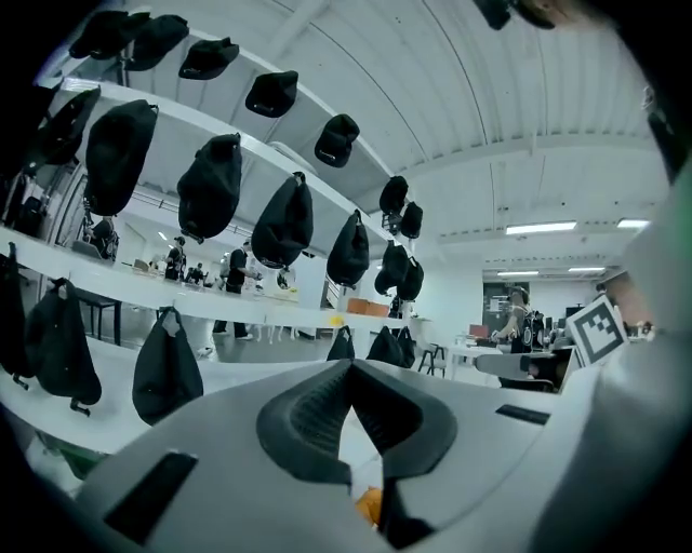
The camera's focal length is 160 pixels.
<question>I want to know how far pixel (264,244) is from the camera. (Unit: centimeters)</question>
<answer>34.4 cm or so.</answer>
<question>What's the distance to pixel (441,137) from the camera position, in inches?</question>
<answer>The depth is 51.9 in.</answer>
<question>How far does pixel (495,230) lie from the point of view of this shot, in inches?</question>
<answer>Roughly 98.1 in from the viewpoint.</answer>
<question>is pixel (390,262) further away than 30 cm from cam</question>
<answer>Yes.</answer>
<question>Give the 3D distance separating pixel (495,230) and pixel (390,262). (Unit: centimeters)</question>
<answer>Best guess: 334.8 cm.</answer>
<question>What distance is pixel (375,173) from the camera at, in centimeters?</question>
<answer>Pixel (375,173) sits about 86.7 cm away.</answer>
